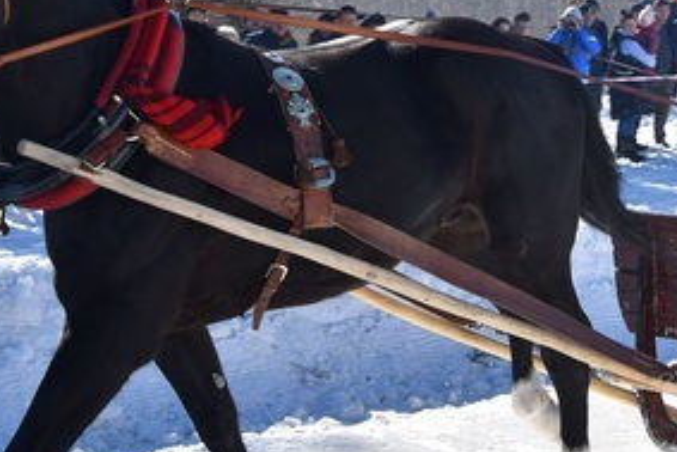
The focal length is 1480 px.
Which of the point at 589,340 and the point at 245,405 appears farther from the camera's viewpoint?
the point at 245,405

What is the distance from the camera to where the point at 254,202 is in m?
4.79

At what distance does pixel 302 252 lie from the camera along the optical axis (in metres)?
4.80

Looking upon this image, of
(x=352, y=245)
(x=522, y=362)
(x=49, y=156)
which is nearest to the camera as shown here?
(x=49, y=156)

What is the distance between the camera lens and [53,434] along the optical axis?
4.43m

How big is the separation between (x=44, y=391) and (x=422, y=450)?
2795 millimetres

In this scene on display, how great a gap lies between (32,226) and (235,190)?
687cm

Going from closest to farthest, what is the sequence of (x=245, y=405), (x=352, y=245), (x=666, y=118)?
1. (x=352, y=245)
2. (x=245, y=405)
3. (x=666, y=118)

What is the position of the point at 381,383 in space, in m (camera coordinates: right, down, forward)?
(0.25, 0.90, 8.59)

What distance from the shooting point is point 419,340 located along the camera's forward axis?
905cm

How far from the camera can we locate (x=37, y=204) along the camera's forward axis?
14.7 ft

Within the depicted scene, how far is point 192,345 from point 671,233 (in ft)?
7.45

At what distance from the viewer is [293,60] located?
5.34 meters

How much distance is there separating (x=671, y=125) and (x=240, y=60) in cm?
1474

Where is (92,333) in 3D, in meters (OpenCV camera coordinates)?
(-0.74, 0.32, 4.53)

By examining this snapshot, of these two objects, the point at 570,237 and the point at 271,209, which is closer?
the point at 271,209

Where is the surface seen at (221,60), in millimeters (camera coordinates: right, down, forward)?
(-399, -563, 5059)

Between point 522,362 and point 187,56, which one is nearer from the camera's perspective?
point 187,56

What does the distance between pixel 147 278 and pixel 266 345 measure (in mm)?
4057

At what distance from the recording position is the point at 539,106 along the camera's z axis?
5.84 metres

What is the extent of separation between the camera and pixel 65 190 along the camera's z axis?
4458mm

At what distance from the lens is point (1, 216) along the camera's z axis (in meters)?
4.98

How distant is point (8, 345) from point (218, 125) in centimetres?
393
